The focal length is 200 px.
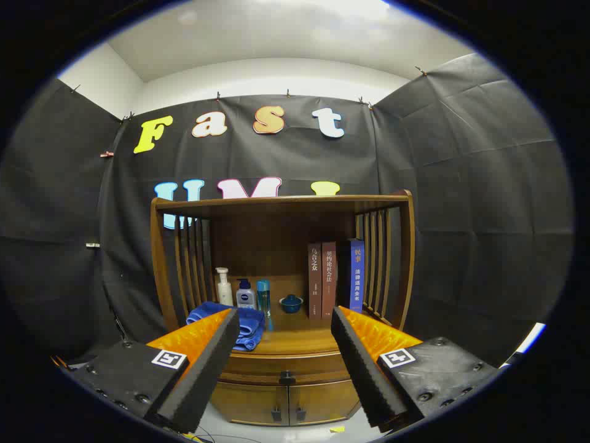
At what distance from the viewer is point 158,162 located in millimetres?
1050

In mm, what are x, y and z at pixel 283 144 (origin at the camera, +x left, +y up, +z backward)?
(64, 535, -1145)

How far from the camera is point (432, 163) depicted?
852 millimetres

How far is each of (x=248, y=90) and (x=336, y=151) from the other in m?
0.86

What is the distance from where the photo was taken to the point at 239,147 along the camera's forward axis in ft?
3.61

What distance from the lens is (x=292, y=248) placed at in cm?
72.4

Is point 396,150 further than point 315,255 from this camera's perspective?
Yes

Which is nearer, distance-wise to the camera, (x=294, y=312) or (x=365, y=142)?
(x=294, y=312)

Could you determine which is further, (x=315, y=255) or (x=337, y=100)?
(x=337, y=100)

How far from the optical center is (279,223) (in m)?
0.73

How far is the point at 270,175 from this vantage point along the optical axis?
3.631 feet

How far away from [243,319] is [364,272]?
35.4 centimetres

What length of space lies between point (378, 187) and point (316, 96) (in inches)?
34.87

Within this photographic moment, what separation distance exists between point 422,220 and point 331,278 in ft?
2.24

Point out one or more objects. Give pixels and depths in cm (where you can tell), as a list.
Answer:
- little blue bowl (291, 303): 59.5 cm
- small dark knob (287, 378)
- blue towel (250, 326): 40.2 cm
- countertop (296, 338): 42.2 cm

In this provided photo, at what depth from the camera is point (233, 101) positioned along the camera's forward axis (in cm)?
113.0

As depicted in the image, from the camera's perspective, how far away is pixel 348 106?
1227mm

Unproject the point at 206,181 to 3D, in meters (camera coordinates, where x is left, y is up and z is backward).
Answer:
(0.510, 0.275, -1.077)
